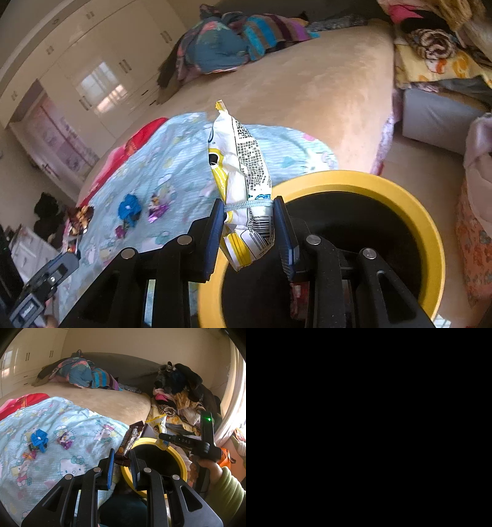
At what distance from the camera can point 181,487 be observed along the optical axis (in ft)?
0.173

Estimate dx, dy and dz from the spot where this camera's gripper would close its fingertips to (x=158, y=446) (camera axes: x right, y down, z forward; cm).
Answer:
(10.1, 1.4, 11.6)

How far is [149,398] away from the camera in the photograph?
126.2 centimetres

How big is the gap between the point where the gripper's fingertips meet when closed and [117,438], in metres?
0.247

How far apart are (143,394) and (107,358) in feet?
3.347

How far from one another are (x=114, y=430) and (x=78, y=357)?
1.308 meters

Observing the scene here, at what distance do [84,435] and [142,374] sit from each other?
4.670 ft

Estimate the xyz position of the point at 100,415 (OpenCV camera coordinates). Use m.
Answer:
(-0.117, -0.071, 0.497)

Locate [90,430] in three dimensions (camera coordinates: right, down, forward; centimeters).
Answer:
(-13.1, 0.7, 37.3)

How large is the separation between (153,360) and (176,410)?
3.586ft

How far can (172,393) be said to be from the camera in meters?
0.846

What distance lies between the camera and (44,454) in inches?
8.52

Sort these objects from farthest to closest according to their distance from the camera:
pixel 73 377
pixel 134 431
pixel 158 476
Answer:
1. pixel 73 377
2. pixel 134 431
3. pixel 158 476

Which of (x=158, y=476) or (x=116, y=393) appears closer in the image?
(x=158, y=476)

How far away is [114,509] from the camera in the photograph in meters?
0.174

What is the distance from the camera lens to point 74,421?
0.390 meters

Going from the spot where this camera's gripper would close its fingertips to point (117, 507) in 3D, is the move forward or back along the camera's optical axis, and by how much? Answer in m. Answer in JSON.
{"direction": "forward", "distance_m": 0.049}

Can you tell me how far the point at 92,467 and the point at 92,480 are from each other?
0.206 meters

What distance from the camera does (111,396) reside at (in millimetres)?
879

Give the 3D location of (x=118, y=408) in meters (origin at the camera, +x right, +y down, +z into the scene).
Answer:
(-0.028, -0.151, 0.679)

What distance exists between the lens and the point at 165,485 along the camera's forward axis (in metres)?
0.063

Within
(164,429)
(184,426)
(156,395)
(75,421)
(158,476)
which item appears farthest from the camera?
(156,395)

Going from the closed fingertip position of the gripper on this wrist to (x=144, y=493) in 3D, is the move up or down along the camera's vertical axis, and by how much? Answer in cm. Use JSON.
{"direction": "down", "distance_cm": 13.3}

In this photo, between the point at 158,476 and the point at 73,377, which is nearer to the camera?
the point at 158,476

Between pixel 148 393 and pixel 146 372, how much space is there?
1.153ft

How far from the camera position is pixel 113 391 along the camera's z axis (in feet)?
3.437

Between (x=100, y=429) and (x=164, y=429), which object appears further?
(x=100, y=429)
